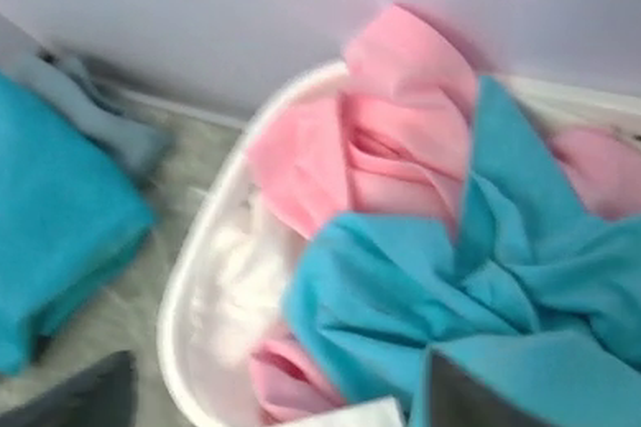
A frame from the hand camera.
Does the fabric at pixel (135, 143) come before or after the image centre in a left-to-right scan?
before
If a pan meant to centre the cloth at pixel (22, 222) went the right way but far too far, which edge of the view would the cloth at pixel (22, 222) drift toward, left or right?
right
